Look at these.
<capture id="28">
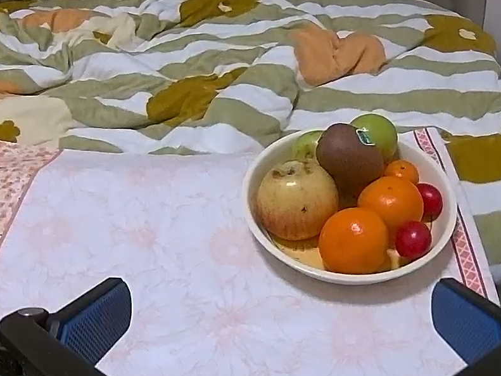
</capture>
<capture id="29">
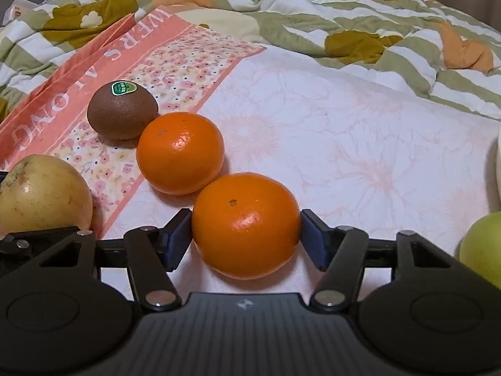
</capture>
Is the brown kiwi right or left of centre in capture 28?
right
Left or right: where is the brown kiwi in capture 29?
left
